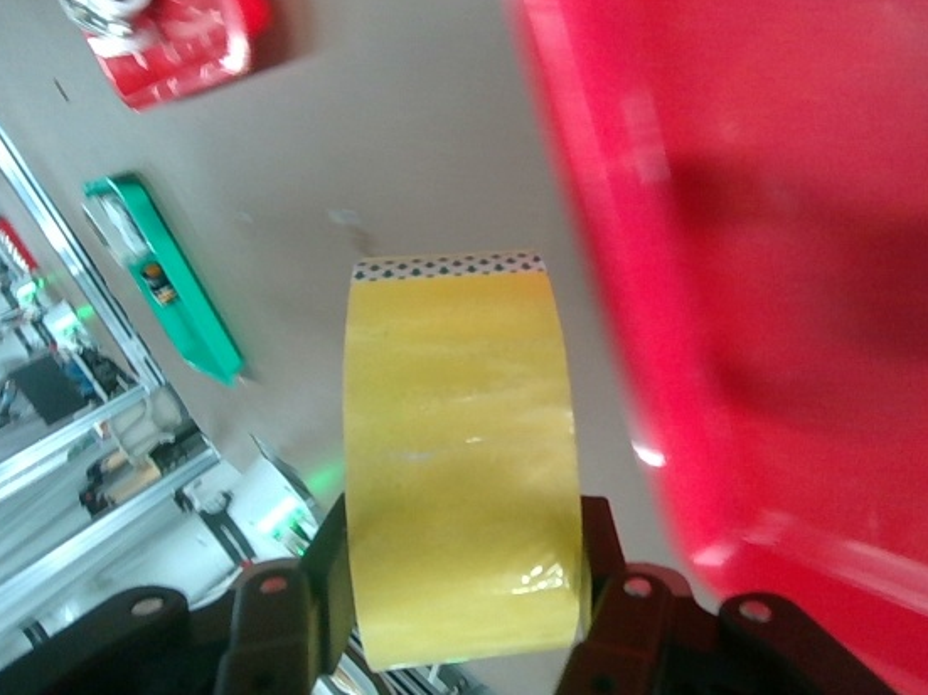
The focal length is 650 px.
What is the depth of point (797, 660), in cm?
9.5
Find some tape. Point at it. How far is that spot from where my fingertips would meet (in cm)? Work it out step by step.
Where the fingertips would meet: at (478, 530), depth ≈ 16.4 cm
Tape: at (462, 492), depth ≈ 14.0 cm
Forward = object depth - fingertip depth = 14.0 - 16.4 = -2.4 cm
Right of the fingertips ≈ -0.2 cm
Down from the fingertips ≈ -1.7 cm
Distance = sqrt(forward^2 + right^2 + down^2) = sqrt((-2.4)^2 + (-0.2)^2 + (-1.7)^2) = 2.9 cm
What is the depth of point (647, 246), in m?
0.27
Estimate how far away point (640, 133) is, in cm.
25.0
